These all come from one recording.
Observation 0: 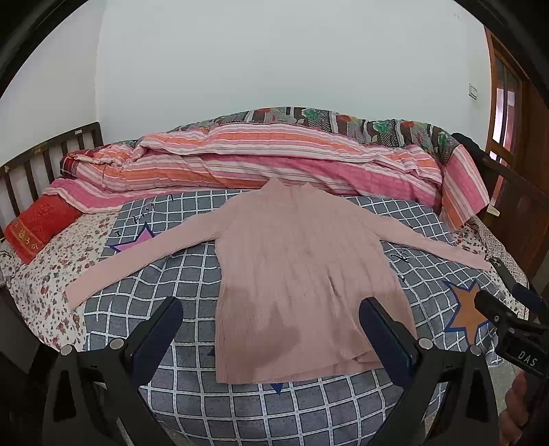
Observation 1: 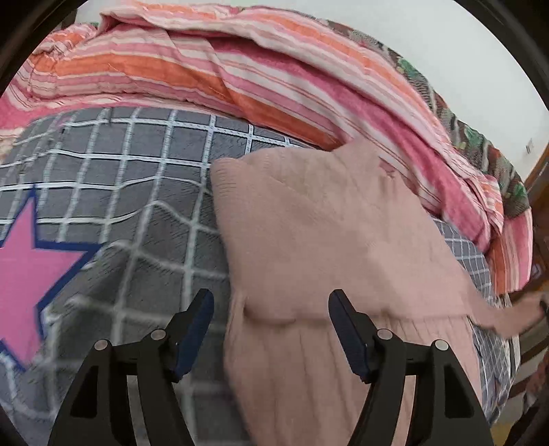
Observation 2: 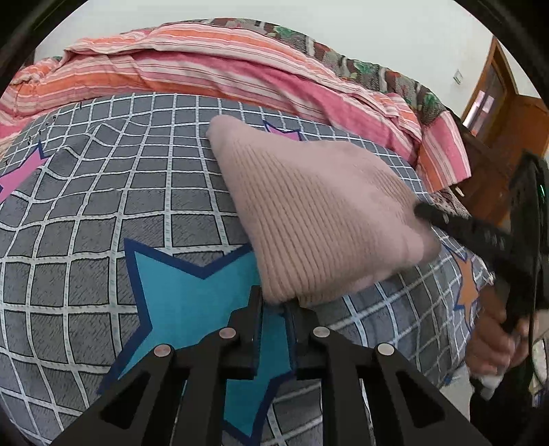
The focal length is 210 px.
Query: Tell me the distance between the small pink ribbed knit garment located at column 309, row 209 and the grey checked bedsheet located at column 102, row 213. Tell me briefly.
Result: roughly 167mm
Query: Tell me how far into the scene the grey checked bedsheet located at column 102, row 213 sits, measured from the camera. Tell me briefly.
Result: The camera is 135mm from the grey checked bedsheet located at column 102, row 213.
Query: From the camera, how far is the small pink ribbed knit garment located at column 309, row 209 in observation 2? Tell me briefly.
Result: Estimated at 140mm.
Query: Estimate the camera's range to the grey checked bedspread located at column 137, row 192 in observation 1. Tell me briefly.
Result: Approximately 141mm.
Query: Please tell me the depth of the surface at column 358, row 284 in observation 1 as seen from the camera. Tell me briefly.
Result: The camera is 160mm from the surface at column 358, row 284 in observation 1.
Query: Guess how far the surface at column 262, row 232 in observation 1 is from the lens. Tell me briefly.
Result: The depth is 154mm.
